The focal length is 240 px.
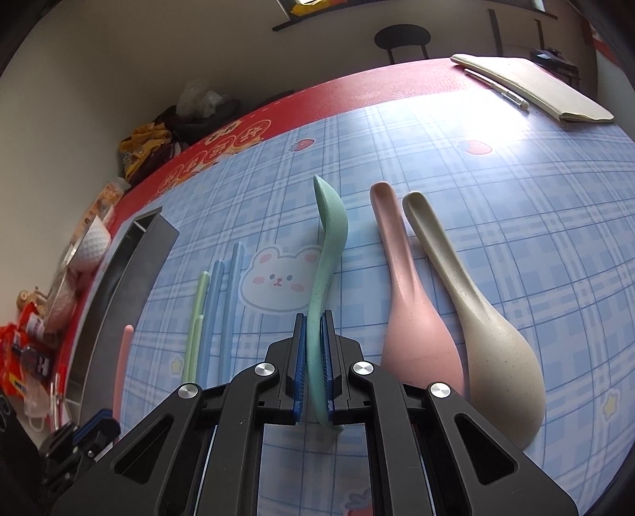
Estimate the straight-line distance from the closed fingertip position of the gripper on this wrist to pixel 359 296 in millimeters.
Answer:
31

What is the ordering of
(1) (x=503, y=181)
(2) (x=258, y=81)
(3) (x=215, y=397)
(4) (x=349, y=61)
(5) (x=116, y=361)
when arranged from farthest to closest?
(2) (x=258, y=81) > (4) (x=349, y=61) > (5) (x=116, y=361) > (1) (x=503, y=181) > (3) (x=215, y=397)

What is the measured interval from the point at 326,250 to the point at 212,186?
0.230 m

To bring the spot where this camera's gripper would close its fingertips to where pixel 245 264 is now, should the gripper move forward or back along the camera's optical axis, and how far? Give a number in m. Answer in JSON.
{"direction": "forward", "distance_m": 0.052}

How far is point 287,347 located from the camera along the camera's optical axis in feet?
0.306

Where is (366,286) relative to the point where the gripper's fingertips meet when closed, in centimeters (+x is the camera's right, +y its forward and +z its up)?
(2.8, 0.3, 2.4)

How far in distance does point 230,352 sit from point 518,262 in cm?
17.9

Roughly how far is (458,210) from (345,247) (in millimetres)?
76

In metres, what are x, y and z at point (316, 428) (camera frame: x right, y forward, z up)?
(0.002, 0.100, -0.080)

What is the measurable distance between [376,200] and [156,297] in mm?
224

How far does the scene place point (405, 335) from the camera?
0.095 meters

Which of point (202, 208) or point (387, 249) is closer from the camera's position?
point (387, 249)

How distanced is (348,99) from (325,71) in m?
0.870

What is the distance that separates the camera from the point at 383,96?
0.257 metres

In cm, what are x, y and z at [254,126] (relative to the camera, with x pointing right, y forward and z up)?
(-10.2, 37.3, 24.0)

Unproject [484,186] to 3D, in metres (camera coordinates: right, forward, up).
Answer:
(0.117, 0.131, 0.053)

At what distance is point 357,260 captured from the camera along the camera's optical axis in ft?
0.471

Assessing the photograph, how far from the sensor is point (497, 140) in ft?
0.481

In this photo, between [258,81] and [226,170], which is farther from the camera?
[258,81]

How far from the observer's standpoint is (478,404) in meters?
0.069

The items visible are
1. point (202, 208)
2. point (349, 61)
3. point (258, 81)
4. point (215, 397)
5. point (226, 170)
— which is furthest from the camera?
point (258, 81)

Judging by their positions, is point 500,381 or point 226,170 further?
point 226,170

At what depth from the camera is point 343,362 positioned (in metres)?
0.084

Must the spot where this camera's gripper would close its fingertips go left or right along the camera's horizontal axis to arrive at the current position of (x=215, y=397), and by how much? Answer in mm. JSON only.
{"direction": "left", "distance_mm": 34}

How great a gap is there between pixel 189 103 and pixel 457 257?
1.162 meters

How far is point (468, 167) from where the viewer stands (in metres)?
0.145

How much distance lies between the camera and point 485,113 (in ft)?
0.557
